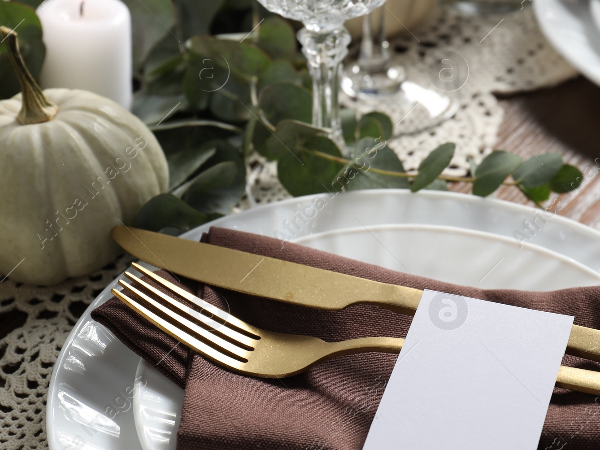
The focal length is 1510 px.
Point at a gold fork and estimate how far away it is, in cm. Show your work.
Location: (233, 331)
Endpoints: (112, 292), (397, 348)
Span in the image = √((397 - 112)² + (348 - 292)²) = 290 px
Physical span ≈ 10.5 cm
Depth = focal length × physical span / span in the image = 1510 × 10.5 / 290 = 54.7 cm
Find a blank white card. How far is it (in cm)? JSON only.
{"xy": [459, 426], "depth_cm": 50.8}
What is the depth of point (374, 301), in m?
0.550
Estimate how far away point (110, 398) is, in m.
0.545
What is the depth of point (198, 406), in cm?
51.5
